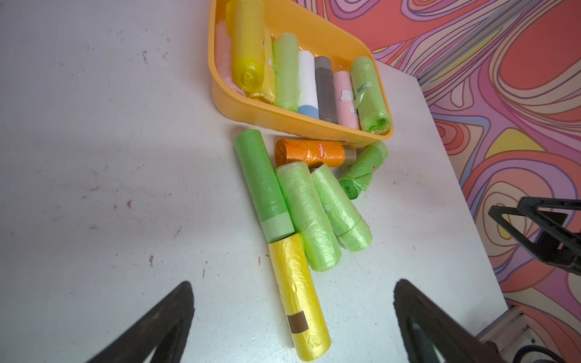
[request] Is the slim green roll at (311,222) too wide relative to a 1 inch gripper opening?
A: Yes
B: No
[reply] A: Yes
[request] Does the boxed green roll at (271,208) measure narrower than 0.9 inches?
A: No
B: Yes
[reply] A: No
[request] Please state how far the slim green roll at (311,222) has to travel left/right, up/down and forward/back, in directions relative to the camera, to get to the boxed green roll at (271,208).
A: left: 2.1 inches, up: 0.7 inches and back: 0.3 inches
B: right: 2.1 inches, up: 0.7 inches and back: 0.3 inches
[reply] A: left: 2.1 inches, up: 0.7 inches and back: 0.3 inches
